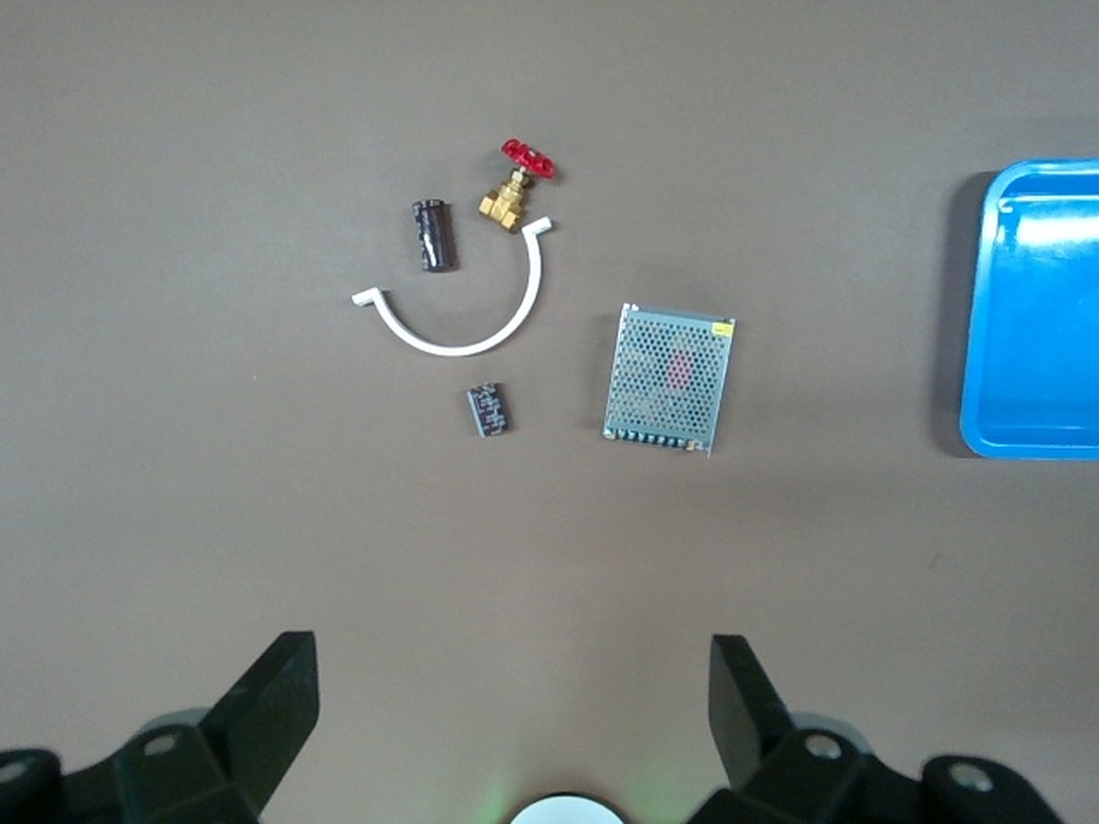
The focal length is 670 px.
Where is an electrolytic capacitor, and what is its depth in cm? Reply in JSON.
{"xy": [433, 215], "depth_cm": 60.9}
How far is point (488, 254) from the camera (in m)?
0.634
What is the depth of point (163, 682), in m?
0.725
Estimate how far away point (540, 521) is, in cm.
67.5
